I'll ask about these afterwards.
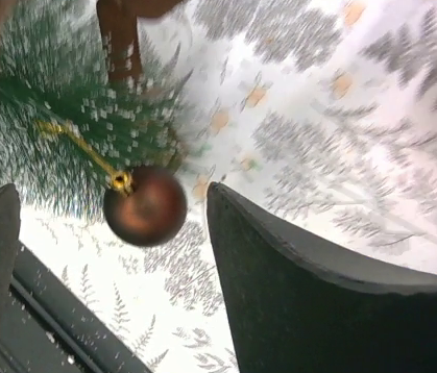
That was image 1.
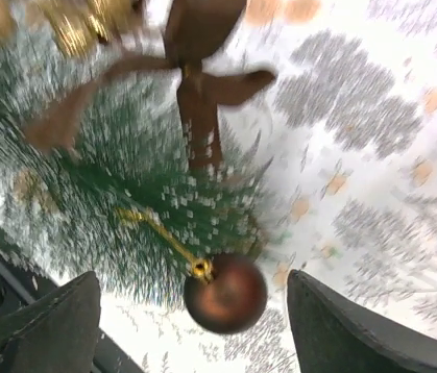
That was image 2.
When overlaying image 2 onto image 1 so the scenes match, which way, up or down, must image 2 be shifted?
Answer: up
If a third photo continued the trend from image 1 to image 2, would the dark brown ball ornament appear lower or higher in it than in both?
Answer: lower
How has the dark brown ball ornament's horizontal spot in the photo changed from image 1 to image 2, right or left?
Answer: right
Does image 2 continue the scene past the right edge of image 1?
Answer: no
